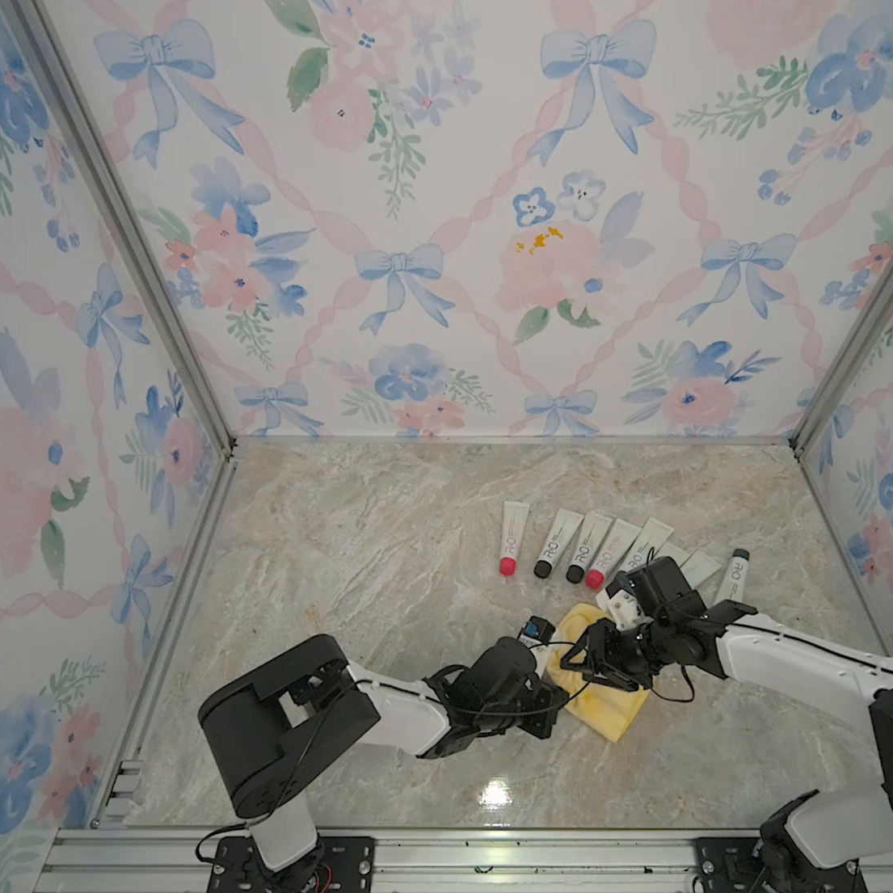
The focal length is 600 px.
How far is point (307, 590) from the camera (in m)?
1.014
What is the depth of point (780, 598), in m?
1.008
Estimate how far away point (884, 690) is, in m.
0.481
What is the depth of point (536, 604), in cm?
100.0
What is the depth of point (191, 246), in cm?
94.8
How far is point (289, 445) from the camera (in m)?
1.227
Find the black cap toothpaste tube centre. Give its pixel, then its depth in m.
(594, 527), 1.085 m
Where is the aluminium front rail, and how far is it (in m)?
(644, 880), 0.772 m
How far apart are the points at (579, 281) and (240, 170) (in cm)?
54.0
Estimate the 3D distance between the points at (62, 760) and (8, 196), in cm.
69.8
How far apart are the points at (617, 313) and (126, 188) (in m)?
0.782
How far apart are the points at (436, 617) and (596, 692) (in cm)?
28.0
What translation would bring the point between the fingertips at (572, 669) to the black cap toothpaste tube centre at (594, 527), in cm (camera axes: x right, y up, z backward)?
7.3, 19.6, -21.7
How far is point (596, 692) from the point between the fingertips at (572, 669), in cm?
4.8
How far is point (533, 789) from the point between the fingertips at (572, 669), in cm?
16.8
